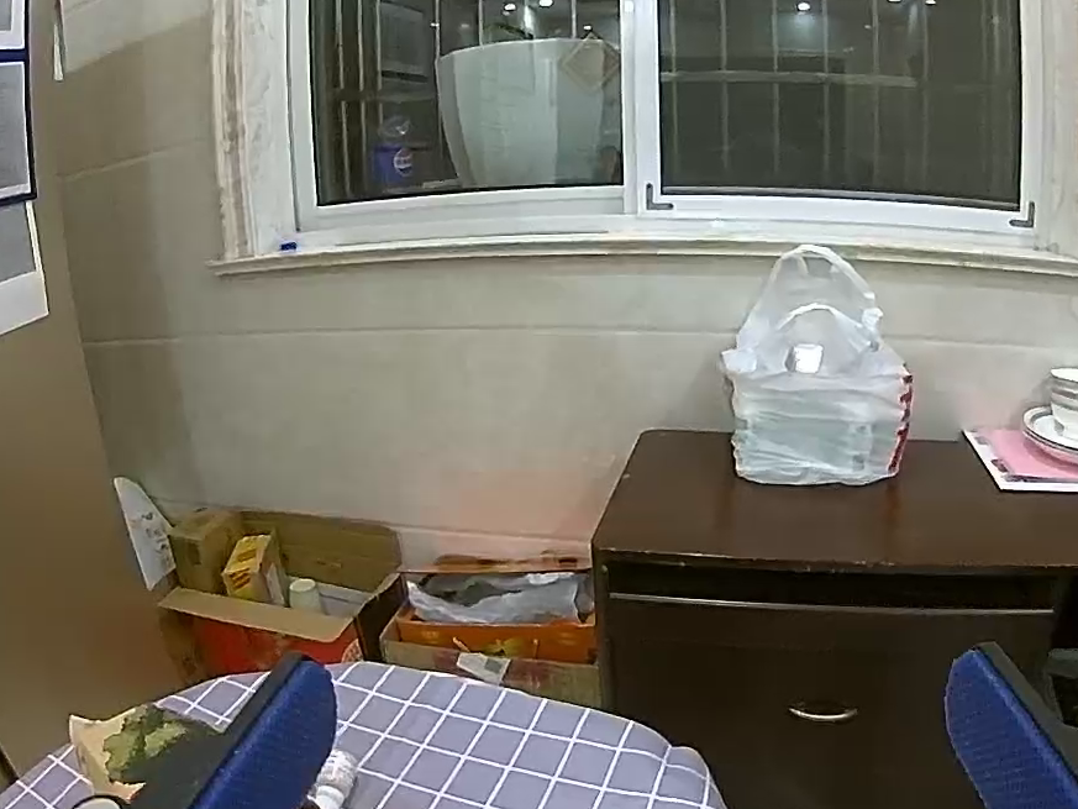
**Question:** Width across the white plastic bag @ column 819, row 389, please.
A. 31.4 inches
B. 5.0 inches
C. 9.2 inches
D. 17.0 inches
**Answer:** C. 9.2 inches

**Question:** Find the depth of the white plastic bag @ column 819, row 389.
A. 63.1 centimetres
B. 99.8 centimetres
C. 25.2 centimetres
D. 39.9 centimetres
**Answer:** B. 99.8 centimetres

